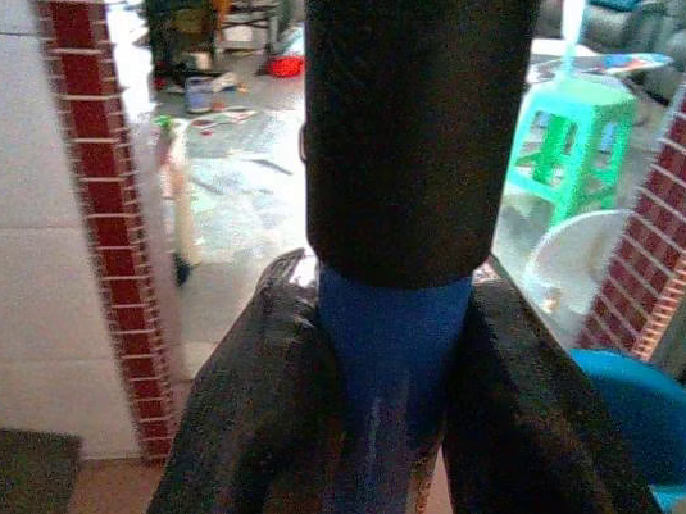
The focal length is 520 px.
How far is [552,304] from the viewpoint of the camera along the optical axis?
1.204 meters

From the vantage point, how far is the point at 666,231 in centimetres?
84.5

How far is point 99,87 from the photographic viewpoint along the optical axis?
1.777 ft

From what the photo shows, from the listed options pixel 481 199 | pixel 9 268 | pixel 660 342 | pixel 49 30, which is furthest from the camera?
pixel 660 342

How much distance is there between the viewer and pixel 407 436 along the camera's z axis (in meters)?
0.077

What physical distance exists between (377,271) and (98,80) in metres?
0.578

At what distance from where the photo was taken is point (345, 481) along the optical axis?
0.083 metres

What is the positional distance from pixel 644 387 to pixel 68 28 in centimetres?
91.2

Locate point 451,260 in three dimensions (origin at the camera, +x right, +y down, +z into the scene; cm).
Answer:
(1.3, 0.0, 6.0)

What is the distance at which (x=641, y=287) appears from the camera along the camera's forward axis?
905 mm

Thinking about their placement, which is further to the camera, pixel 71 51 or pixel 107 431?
pixel 107 431

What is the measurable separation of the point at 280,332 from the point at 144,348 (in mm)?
740

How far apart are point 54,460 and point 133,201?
465 mm

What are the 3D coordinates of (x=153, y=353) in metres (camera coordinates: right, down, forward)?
(-0.275, 0.138, 0.749)

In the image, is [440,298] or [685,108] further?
[685,108]

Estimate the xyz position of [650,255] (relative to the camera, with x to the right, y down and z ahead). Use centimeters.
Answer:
(51.7, -0.3, 87.8)

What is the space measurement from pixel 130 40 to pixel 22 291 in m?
0.354

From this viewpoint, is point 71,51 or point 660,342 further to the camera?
point 660,342

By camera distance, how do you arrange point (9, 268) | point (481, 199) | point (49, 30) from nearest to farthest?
point (481, 199) → point (49, 30) → point (9, 268)

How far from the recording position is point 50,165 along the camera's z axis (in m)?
0.586

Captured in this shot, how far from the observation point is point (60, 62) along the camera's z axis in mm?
523

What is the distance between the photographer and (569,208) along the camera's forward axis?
145.4 cm
